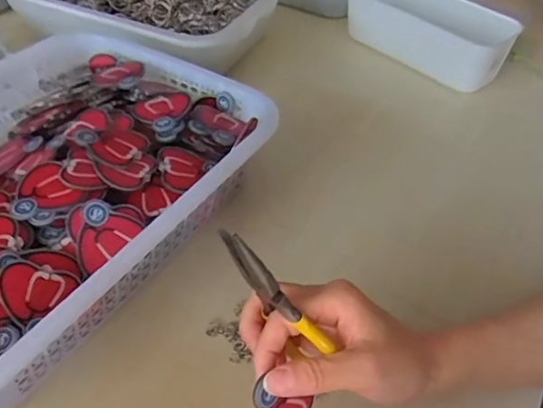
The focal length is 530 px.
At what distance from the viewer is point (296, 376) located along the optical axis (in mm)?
268

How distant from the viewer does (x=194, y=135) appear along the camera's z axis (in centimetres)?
45.8

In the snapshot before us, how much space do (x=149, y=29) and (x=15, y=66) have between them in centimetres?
13.5

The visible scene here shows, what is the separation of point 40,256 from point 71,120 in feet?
0.526

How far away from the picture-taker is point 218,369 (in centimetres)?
37.2

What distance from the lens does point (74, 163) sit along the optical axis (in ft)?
1.305

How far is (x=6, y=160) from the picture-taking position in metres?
0.453

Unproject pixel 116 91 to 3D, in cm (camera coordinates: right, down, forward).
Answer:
(-14.1, -10.1, 49.2)

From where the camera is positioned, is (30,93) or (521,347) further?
(30,93)

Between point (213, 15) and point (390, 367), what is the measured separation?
0.498m

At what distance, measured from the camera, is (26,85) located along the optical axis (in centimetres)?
52.5

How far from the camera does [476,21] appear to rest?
65.4cm

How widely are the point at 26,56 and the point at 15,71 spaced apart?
1.9cm

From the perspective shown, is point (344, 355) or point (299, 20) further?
point (299, 20)

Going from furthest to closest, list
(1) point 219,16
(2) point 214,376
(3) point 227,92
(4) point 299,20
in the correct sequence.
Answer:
(4) point 299,20 > (1) point 219,16 > (3) point 227,92 > (2) point 214,376

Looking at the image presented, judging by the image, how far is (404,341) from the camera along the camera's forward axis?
295 millimetres

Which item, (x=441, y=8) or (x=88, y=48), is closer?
(x=88, y=48)

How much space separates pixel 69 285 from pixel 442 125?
49.5cm

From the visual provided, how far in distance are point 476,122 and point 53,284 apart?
530mm

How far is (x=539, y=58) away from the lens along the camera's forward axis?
0.681 m

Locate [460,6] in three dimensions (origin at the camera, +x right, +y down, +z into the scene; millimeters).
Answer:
(231, -239, 665)

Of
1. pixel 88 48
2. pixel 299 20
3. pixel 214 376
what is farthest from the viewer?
pixel 299 20

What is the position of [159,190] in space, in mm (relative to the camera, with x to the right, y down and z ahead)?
(-87, -10, 411)
